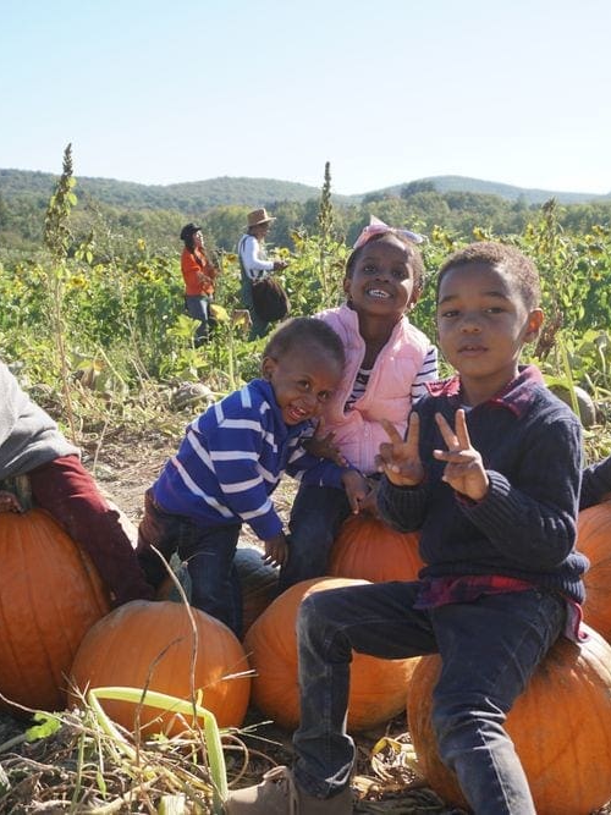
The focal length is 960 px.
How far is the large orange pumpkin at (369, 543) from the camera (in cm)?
348.2
